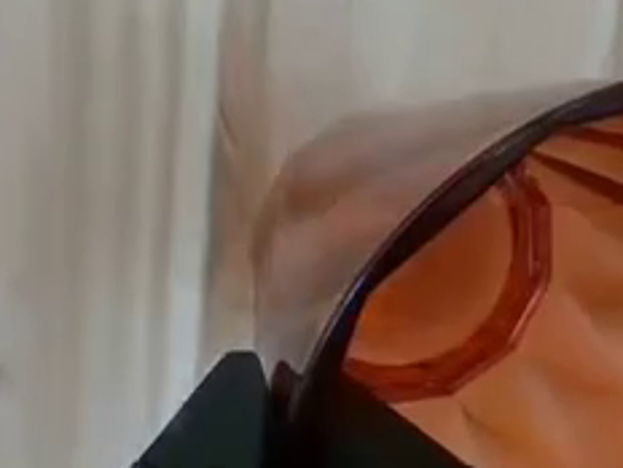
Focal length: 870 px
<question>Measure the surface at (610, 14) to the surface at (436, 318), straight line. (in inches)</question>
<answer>About 4.6 in.</answer>
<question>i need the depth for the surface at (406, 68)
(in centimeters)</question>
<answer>About 21.8 cm.</answer>
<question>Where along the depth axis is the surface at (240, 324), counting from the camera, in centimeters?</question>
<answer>About 22.1 cm.</answer>
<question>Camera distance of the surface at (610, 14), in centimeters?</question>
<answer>About 22.6 cm.</answer>
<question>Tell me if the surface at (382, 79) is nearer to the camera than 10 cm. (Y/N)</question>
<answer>N.</answer>
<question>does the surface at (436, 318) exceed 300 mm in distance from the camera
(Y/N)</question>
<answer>N.</answer>
